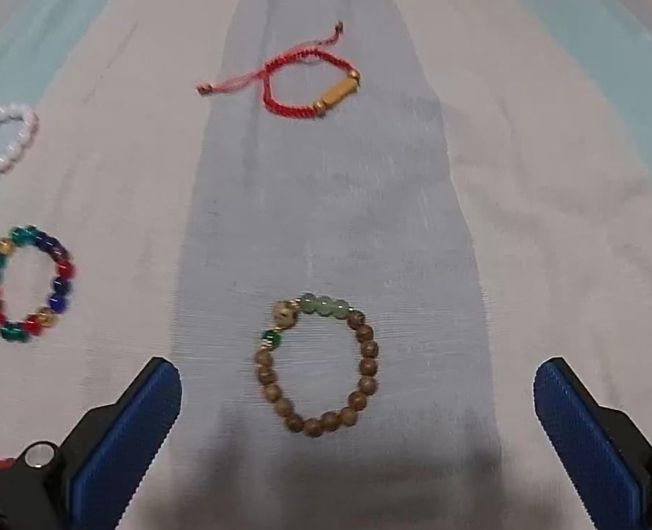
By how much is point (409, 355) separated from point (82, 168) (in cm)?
21.7

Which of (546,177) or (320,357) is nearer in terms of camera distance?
(320,357)

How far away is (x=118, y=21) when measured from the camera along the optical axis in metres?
0.323

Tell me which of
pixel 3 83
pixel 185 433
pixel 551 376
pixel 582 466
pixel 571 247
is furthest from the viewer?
pixel 3 83

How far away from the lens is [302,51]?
0.897 ft

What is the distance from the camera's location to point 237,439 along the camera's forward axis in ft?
0.581

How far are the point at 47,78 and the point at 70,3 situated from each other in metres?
0.147

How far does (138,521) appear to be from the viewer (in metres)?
0.158

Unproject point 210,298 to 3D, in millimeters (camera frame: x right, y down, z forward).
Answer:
(-55, 16, 204)

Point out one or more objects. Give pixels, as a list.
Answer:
- brown bead bracelet (320,363)
- red cord bracelet (312,85)
- multicolour bracelet (28,284)

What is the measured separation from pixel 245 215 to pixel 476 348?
13.2 cm

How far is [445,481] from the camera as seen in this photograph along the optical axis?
0.556 ft

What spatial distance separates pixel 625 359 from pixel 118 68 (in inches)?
15.26

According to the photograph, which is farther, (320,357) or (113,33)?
(113,33)

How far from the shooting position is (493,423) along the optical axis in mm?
180

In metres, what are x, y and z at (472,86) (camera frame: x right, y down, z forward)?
(0.100, -0.124, 0.275)

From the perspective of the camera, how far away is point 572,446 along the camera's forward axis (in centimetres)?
8.3

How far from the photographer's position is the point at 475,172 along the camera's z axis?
0.240 m
